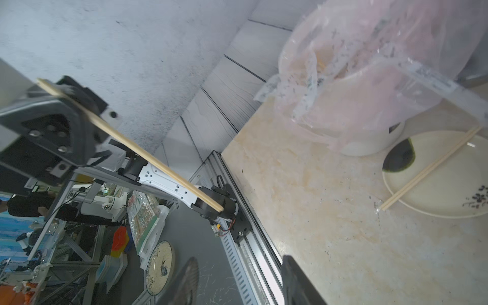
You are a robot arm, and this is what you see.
Tell me the sideways distance I'd have to cover to line up with the chopstick near x=404, y=188. Give it in metres.
right 0.295
How far must the end effector move forward until its tips are level with the chopstick near x=404, y=188? Give it in metres. Leave out the unit.
0.199
